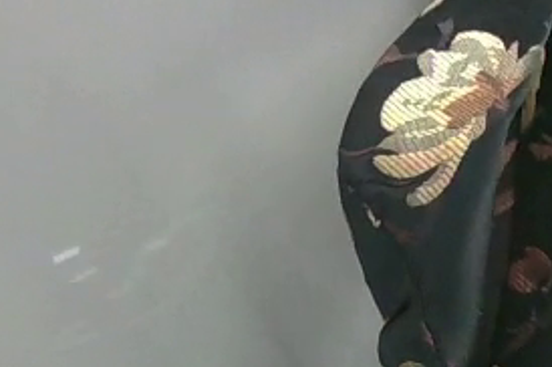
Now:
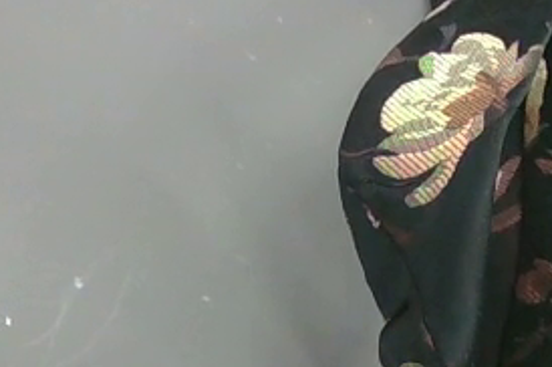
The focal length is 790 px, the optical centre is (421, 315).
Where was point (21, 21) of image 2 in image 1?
out of view
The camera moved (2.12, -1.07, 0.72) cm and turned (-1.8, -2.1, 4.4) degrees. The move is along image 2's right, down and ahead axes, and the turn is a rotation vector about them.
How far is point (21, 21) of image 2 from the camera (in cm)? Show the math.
Match in image 1: out of view, so can't triangulate
Estimated depth ≈ 19.0 cm
